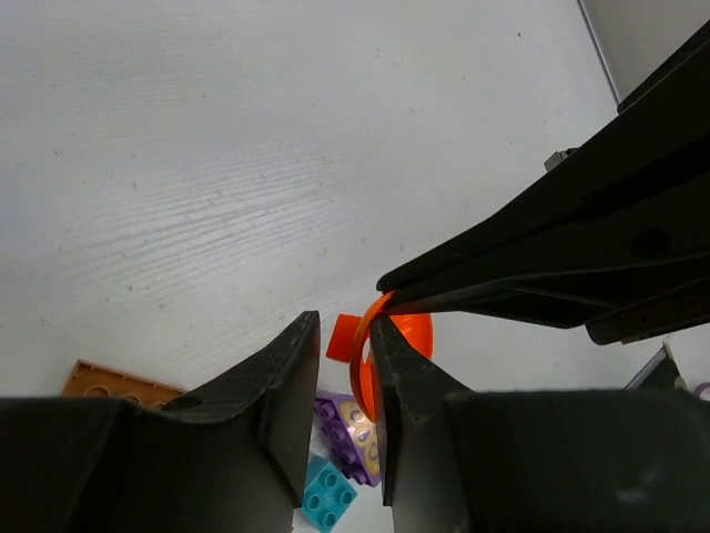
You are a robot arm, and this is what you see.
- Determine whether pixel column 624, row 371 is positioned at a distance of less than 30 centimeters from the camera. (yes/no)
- no
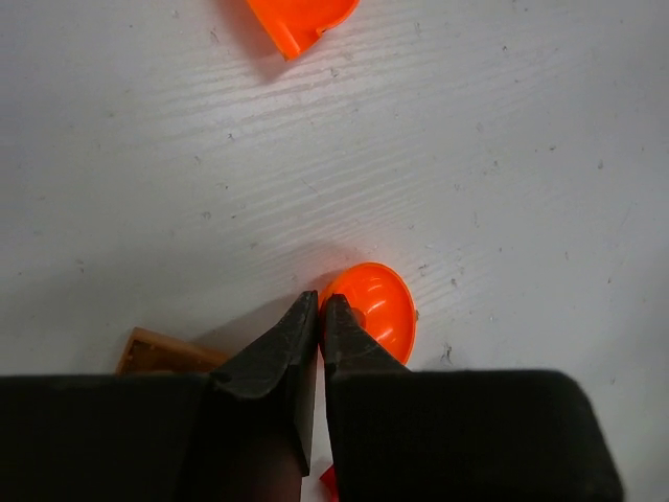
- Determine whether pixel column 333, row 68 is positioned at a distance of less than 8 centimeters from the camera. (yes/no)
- no
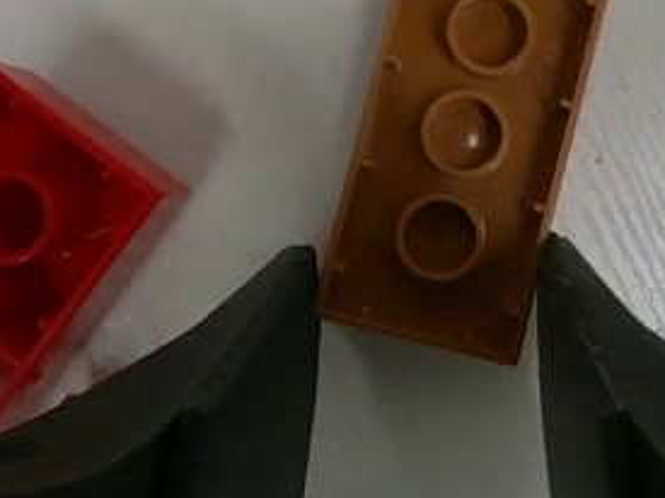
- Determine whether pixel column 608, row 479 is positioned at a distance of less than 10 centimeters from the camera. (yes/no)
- yes
